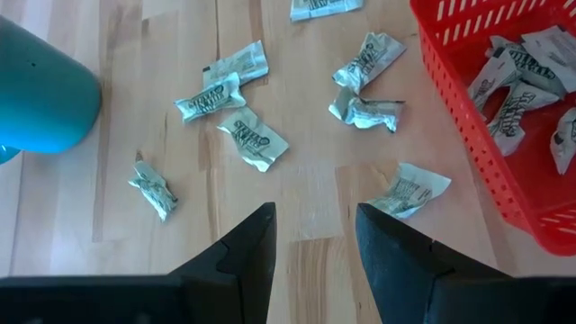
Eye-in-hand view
Tell me the name of whichever is farther from the gripper's fingertips, the whitish packet near (261, 144) or the round teal cup near (49, 85).
The round teal cup.
gripper needs to avoid the pale green packet near (219, 97) — move left or right?
Right.
which vertical way in the frame should the gripper move to line up with the pale green packet near (219, 97)?
Up.
